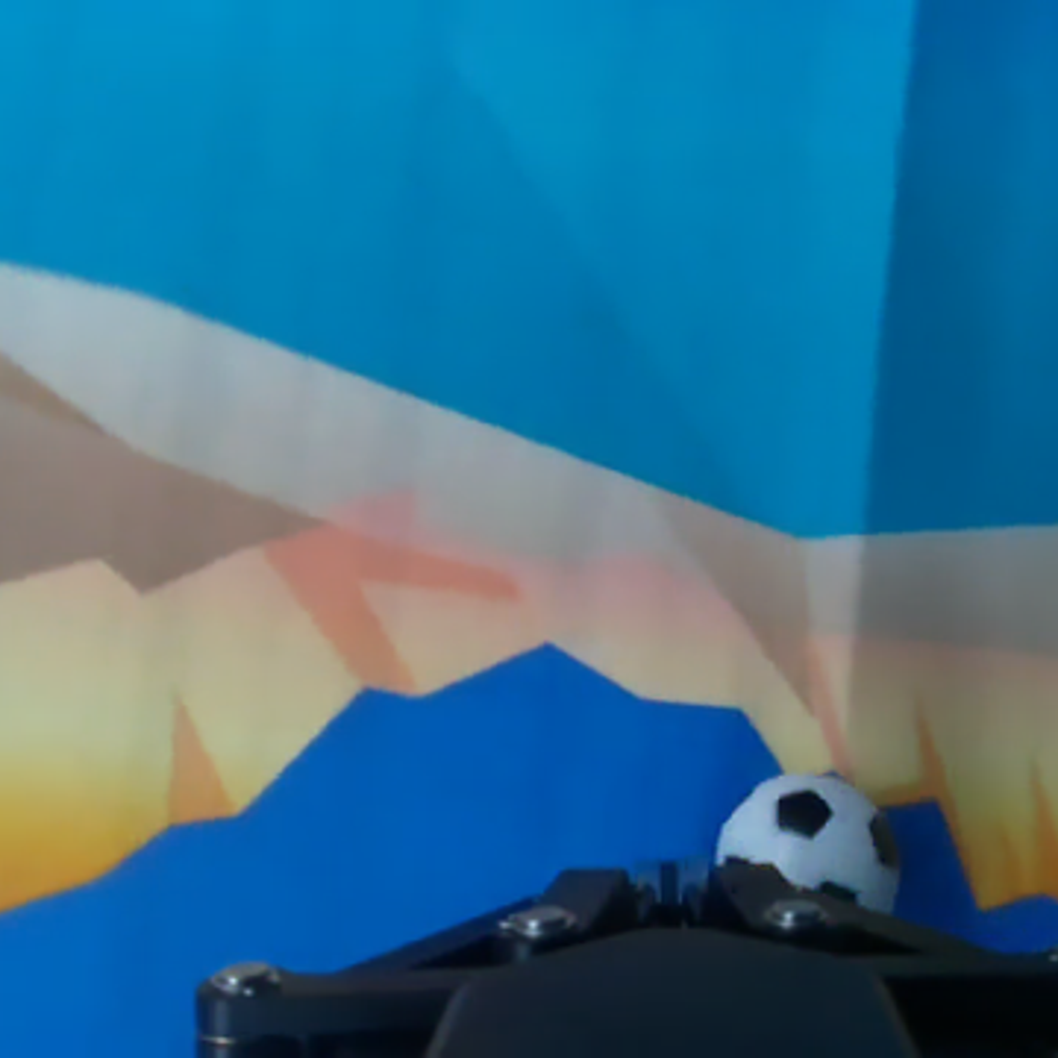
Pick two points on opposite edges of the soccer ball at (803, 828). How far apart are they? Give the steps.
True span ≈ 3.2 cm
Opposite edges: (740, 809), (897, 857)
Apparent span = √((897 - 740)² + (857 - 809)²) = 164 px
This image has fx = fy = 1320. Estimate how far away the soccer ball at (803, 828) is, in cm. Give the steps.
Distance from the camera = focal length × true span / apparent span = 1320 × 3.2 / 164 = 25.8 cm
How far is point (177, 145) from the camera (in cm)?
28.9
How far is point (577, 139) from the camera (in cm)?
29.1
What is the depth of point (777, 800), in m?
0.263
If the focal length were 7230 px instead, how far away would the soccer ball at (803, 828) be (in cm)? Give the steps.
Distance from the camera = focal length × true span / apparent span = 7230 × 3.2 / 164 = 141.1 cm
